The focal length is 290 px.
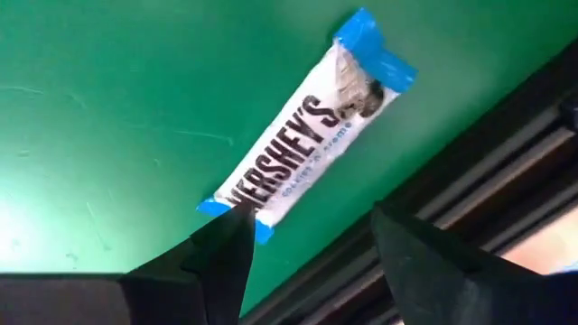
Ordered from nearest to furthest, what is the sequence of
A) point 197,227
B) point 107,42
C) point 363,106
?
1. point 107,42
2. point 363,106
3. point 197,227

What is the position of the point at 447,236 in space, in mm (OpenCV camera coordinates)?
(41, 19, 76)

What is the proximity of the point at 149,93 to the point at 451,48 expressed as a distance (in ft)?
0.371

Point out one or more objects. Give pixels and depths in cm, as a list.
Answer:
- bench (109, 108): 9.8 cm
- blue-and-white candy (302, 135): 11.0 cm

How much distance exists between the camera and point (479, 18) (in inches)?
4.24

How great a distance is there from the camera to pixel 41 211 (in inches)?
4.46

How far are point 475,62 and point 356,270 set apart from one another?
109 mm

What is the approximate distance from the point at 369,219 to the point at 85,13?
13.5 centimetres

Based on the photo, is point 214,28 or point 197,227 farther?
point 197,227

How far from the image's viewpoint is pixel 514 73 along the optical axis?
12.3 centimetres

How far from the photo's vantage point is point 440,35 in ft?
0.359

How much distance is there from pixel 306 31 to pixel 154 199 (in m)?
0.089

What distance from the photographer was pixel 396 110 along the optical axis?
0.398ft

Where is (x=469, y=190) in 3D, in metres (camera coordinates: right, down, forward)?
(0.082, 0.011, 0.133)

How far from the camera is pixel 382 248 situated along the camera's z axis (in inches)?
3.79

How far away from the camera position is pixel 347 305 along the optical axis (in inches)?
6.37

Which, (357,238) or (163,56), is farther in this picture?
(357,238)

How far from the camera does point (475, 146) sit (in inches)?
5.04
